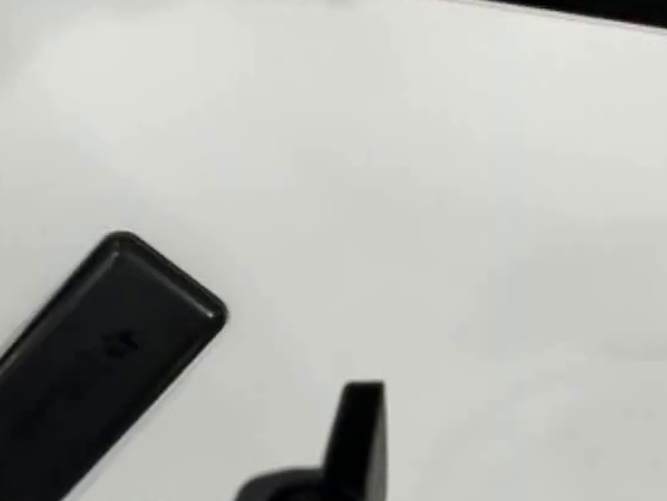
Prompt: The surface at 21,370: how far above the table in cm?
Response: It's 1.9 cm up.

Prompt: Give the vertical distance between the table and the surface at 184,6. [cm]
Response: It's 0.0 cm up.

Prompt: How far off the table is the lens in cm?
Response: The camera is at 51.7 cm.

